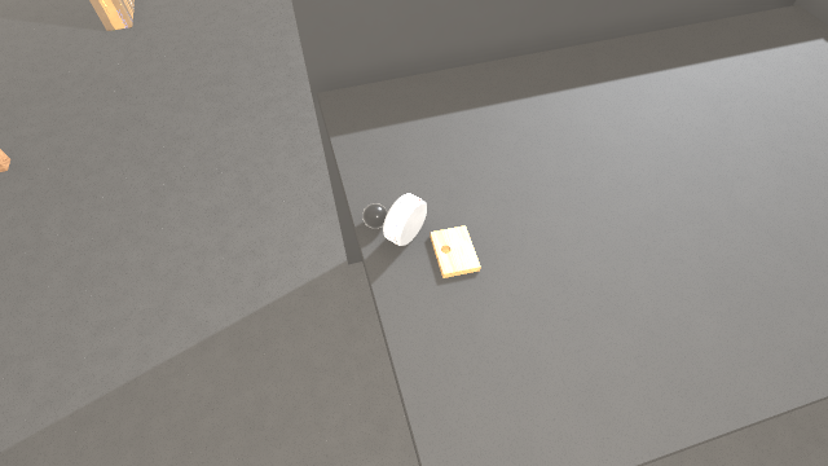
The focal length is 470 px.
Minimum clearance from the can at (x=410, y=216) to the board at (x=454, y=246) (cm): 1.9
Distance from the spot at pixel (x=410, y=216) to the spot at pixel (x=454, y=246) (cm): 9.7
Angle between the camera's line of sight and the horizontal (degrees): 54
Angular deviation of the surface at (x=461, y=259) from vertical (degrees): 90
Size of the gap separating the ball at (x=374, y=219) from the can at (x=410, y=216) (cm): 1.7
